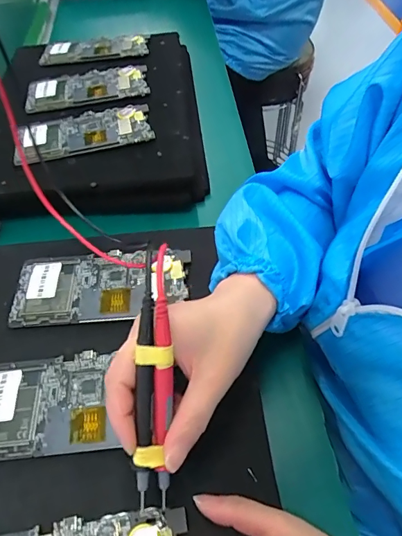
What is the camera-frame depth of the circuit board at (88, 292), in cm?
37.0
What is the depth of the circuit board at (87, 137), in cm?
48.3
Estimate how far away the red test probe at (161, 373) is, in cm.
23.1
